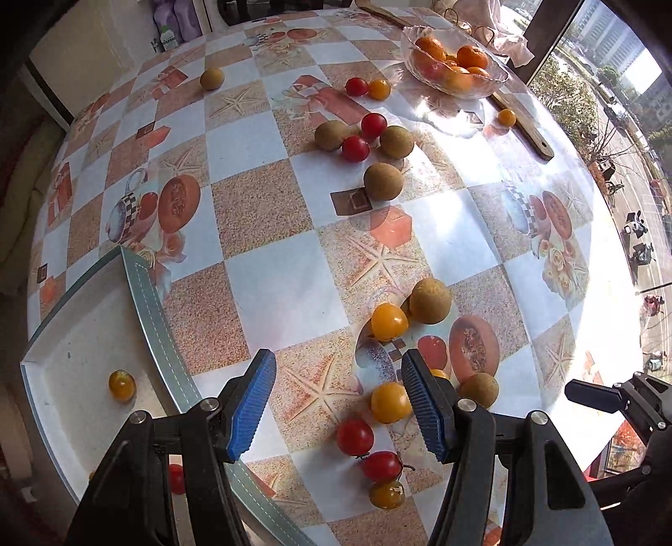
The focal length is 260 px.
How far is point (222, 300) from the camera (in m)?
0.15
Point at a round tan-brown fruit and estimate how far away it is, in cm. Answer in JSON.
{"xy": [430, 302], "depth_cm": 13.9}
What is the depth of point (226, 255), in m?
0.16
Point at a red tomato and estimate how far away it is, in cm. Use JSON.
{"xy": [355, 434], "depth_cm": 12.6}
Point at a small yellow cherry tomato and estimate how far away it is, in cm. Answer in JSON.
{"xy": [379, 87], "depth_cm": 18.4}
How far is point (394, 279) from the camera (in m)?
0.16
